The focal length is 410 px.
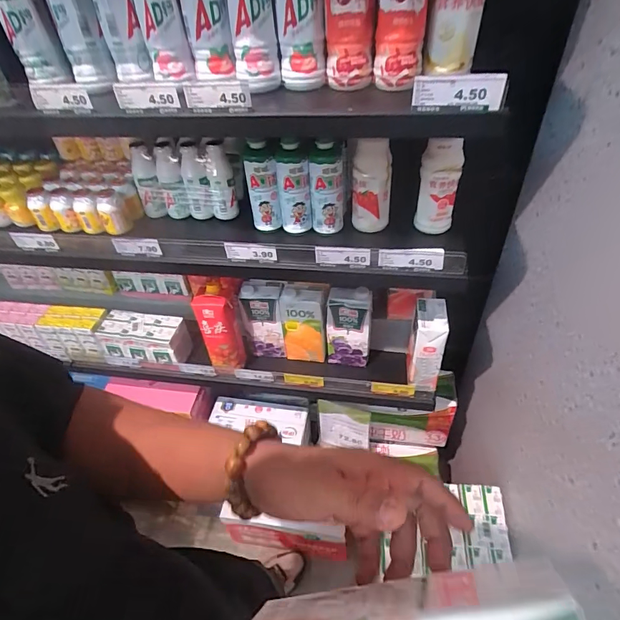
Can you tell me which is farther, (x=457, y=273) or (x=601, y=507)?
(x=457, y=273)

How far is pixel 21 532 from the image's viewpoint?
0.923 feet

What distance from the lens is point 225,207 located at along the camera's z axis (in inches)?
30.72

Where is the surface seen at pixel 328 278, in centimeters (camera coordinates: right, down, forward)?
(3.3, -5.5, 69.8)

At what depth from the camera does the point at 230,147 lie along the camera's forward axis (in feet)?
2.491

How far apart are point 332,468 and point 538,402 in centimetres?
59.4

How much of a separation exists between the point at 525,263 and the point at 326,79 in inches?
20.85

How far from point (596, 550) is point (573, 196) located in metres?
0.497

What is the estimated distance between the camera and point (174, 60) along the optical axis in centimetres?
57.5

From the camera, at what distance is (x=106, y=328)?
0.942 meters

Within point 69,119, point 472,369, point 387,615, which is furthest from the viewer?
point 472,369

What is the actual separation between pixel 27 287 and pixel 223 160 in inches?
27.49

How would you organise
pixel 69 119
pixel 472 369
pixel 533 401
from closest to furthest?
pixel 69 119 → pixel 533 401 → pixel 472 369

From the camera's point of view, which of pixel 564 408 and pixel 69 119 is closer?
pixel 69 119

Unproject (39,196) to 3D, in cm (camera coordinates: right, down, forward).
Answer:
(-49.9, -20.9, 74.6)

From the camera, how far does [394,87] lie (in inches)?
21.12

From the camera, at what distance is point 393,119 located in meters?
0.498

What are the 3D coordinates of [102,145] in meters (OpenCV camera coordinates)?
(-0.427, -0.339, 0.836)

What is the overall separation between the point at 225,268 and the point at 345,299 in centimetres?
26.6

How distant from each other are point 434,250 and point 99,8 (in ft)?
1.933

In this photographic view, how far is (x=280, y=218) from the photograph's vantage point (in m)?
0.737

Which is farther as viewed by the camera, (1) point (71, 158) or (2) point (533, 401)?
(1) point (71, 158)

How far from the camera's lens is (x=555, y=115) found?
0.689 metres
